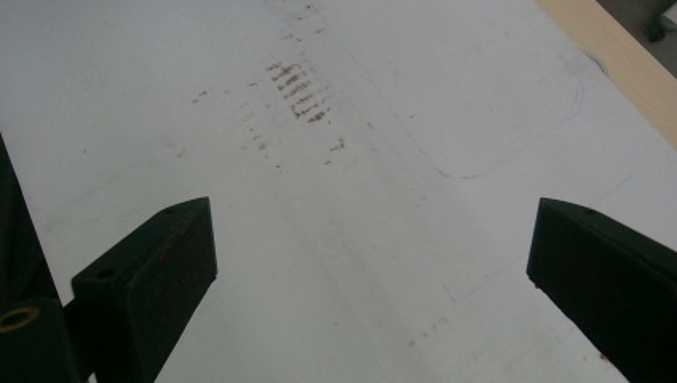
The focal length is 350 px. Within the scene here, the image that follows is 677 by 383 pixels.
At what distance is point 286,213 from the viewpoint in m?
0.279

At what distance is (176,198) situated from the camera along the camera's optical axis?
280 millimetres

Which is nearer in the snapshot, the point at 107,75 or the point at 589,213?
the point at 589,213

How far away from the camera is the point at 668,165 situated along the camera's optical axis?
30.8 centimetres

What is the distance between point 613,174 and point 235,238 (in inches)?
12.92

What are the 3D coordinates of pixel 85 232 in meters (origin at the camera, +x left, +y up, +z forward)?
(0.197, -0.032, 0.269)

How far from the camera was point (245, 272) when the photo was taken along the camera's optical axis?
0.866 ft

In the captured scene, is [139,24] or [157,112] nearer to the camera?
[157,112]

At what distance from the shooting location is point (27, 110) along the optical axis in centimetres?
29.8

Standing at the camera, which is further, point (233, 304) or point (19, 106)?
point (19, 106)

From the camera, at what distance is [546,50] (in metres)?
0.341

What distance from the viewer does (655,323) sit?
62 millimetres

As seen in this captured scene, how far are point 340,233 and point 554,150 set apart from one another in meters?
0.206

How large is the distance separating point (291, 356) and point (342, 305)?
5.1cm

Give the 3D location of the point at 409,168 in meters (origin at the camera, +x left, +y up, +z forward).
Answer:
(-0.061, 0.019, 0.296)

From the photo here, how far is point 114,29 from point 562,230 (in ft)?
1.305

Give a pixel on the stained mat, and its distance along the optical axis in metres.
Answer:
(336, 208), 0.282 metres

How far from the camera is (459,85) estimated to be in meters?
0.324
